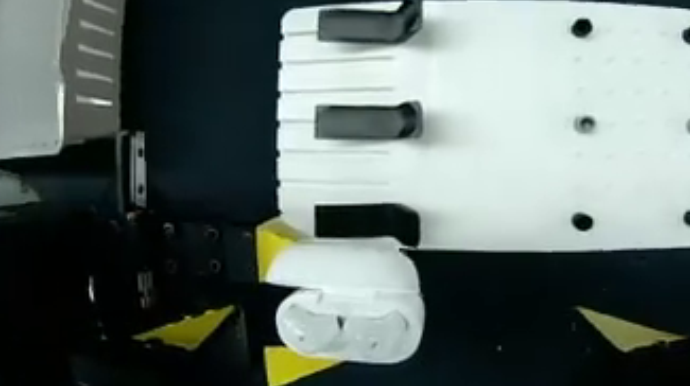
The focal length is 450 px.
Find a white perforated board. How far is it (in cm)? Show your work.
Location: (506, 164)
Opposite edges: (498, 1), (498, 249)
Size in pixels = 249 − 1 = 248 px
Actual size ≈ 15.9 cm
Distance from the camera = focal length × actual size ÷ size in pixels = 450 × 15.9 ÷ 248 = 28.9 cm
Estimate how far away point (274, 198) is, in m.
0.31
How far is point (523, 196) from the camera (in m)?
0.27
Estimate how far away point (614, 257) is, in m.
0.27
